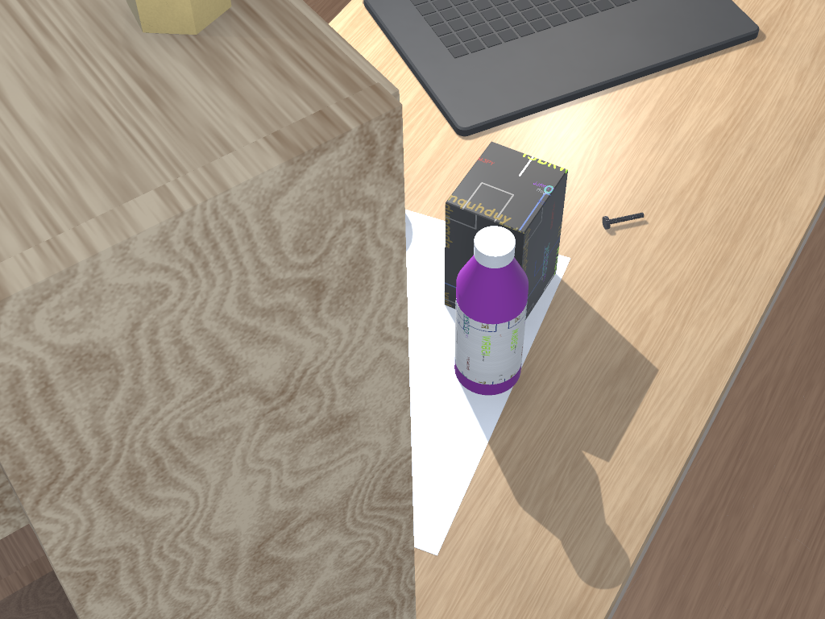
### Looking at this photo, what's the depth of the spot at (x=56, y=464)?
a) 41.0 cm
b) 20.8 cm
c) 10.6 cm
a

### how much farther is the bolt located at (x=620, y=219) compared to the bottle located at (x=491, y=314)
a) 19.1 cm
b) 10.6 cm
c) 5.8 cm
d) 3.2 cm
a

### distance from camera to the box located at (x=511, y=206)?
a) 96.2 cm
b) 137.7 cm
c) 67.2 cm
d) 46.9 cm
a

### Based on this photo, what's the distance between the bolt located at (x=620, y=219) and the bottle located at (x=491, y=314)?
a) 24.6 cm
b) 43.9 cm
a

### When you look at this photo, can you tell me which of the two, the spot at (x=574, y=230) or the spot at (x=303, y=53), is positioned farther away from the camera that took it?
a) the spot at (x=303, y=53)
b) the spot at (x=574, y=230)
b

### is the spot at (x=25, y=294) closer than 20 cm to the camera
a) No
b) Yes
a

### How far is the spot at (x=703, y=147) located from the box located at (x=511, y=206)?
a) 30.8 cm
b) 47.3 cm
c) 112.0 cm
d) 72.8 cm
a

### I want to know how far the spot at (x=231, y=339) is from the camera.
a) 42.3 cm
b) 29.1 cm
c) 13.8 cm
d) 20.1 cm
a

